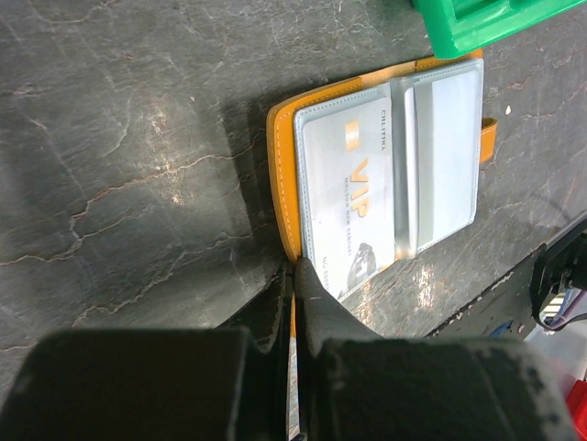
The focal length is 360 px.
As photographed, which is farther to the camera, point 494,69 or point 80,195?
point 494,69

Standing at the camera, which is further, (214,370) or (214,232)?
(214,232)

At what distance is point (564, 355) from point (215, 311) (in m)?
0.68

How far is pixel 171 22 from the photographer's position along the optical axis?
0.349 ft

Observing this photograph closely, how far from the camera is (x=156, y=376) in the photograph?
0.102 ft

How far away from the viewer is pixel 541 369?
0.107 feet

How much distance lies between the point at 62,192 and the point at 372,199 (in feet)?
0.40

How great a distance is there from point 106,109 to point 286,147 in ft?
0.19

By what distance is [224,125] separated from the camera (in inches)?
4.93

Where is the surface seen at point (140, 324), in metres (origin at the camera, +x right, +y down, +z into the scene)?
(-0.056, 0.036, 0.125)

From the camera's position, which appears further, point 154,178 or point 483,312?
point 483,312

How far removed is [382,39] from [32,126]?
5.46 inches

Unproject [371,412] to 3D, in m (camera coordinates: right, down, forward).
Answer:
(0.006, 0.016, 0.029)

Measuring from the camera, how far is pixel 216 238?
0.443 ft

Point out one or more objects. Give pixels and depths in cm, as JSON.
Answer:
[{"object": "white VIP card", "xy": [353, 183], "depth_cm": 15.5}]

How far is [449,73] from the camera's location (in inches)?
6.91

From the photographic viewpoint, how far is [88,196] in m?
0.10

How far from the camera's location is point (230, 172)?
132 millimetres
